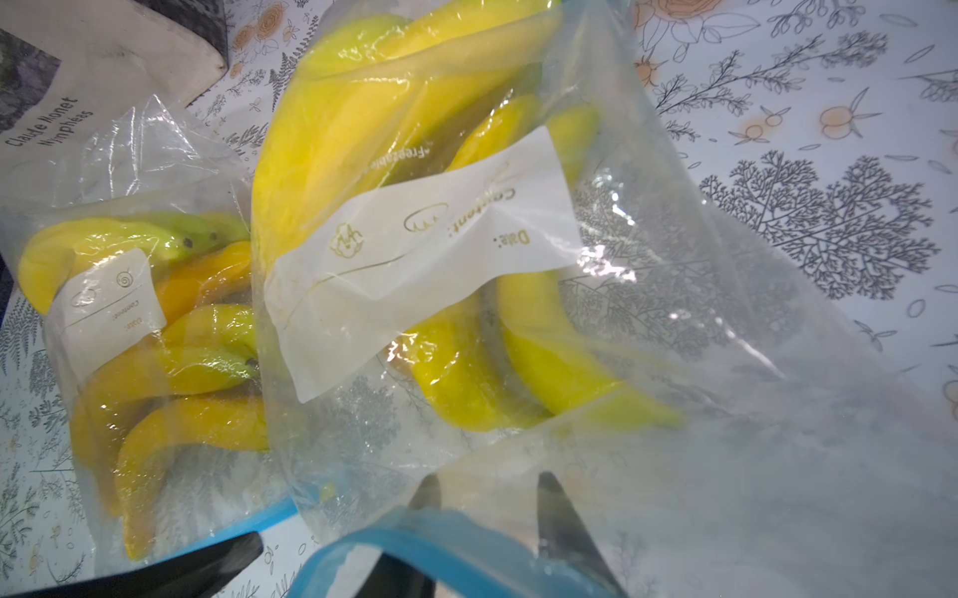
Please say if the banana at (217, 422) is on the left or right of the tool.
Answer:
left
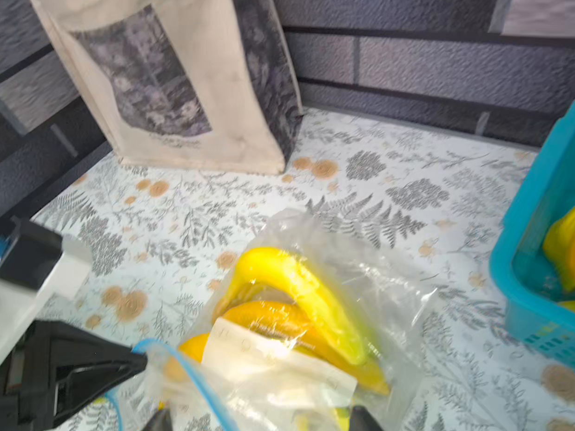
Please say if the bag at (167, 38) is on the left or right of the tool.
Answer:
left
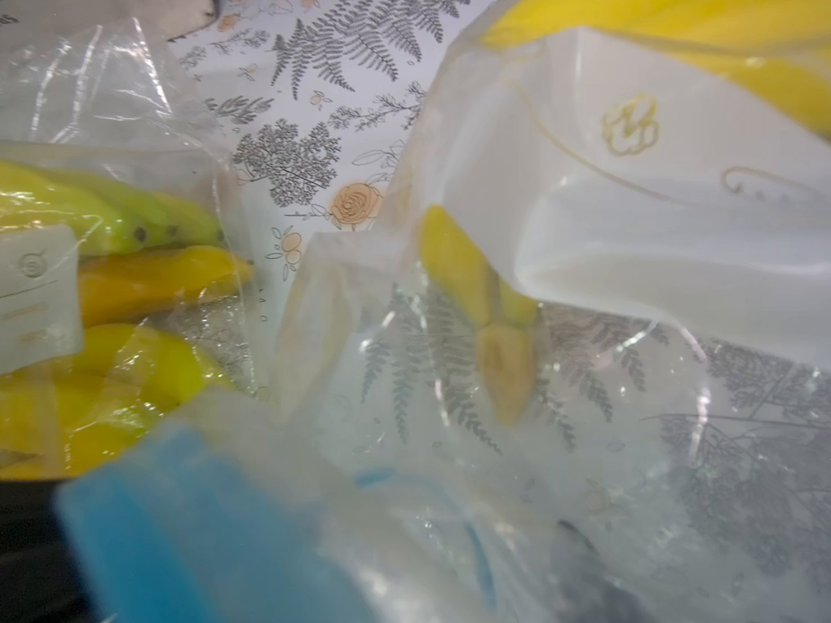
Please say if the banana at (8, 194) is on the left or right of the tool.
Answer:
left
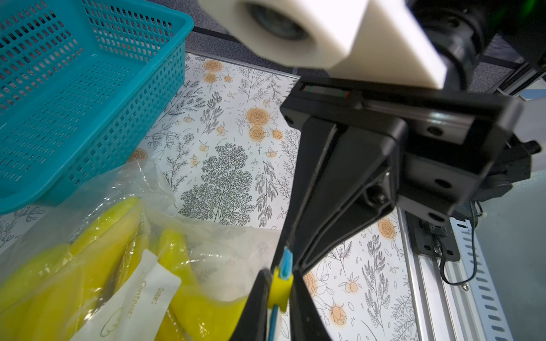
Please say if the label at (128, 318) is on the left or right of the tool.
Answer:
left
